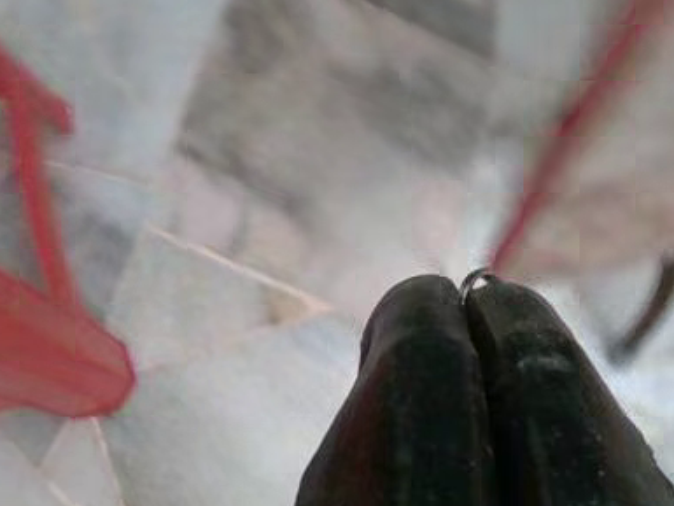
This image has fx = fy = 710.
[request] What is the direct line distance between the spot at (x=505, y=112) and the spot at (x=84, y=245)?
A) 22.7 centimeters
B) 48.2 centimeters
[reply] B
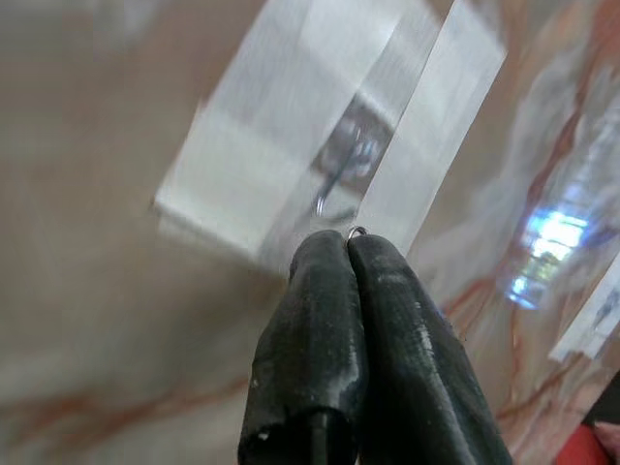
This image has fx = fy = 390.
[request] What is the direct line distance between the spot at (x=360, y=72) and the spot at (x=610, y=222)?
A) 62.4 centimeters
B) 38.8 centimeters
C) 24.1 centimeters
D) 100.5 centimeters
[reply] C
